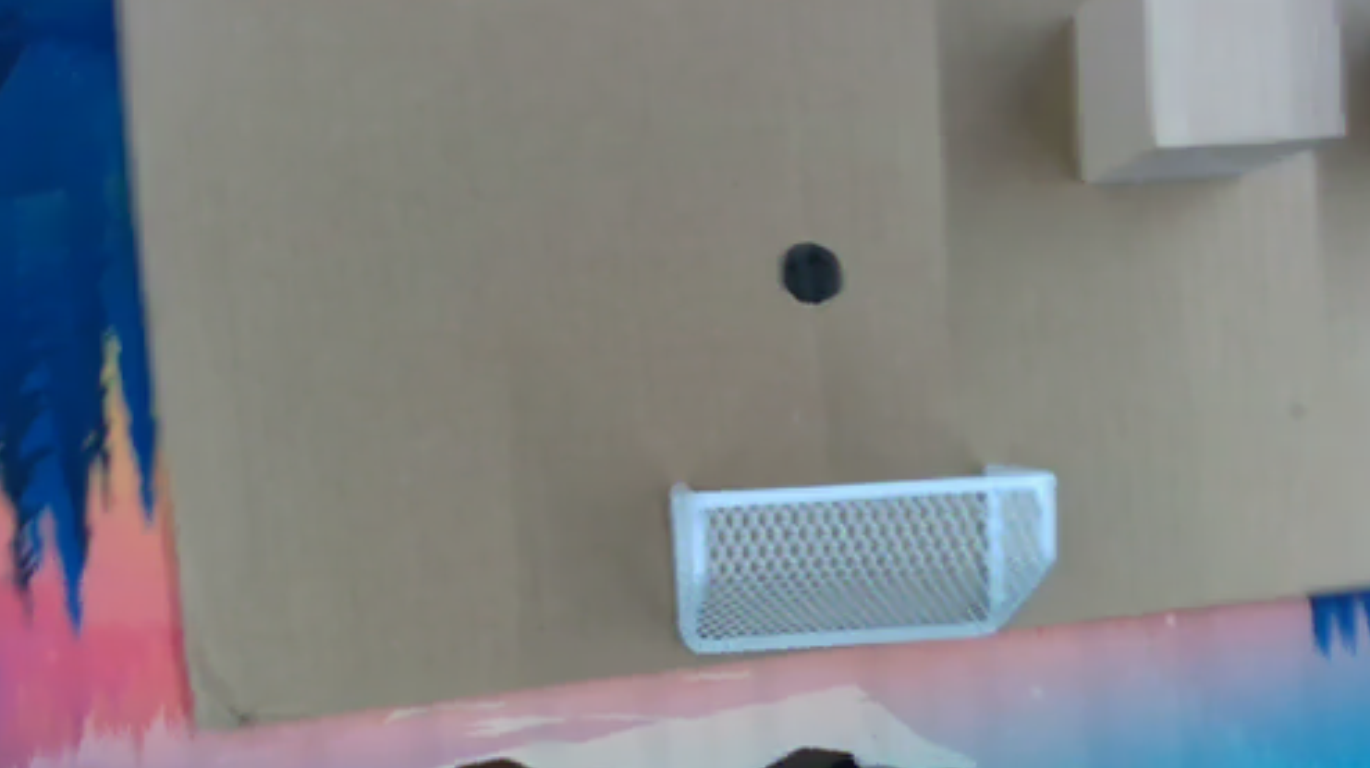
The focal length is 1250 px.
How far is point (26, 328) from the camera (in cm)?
43.5
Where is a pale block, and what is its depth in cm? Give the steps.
Location: (1204, 34)
Edge pixels: (1079, 69), (1339, 58)
Span in the image = √((1339 − 1079)² + (69 − 58)²) = 260 px
Actual span ≈ 8.1 cm
Depth = focal length × actual span / span in the image = 1250 × 8.1 / 260 = 38.9 cm
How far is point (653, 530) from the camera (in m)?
0.441
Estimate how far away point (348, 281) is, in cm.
43.5
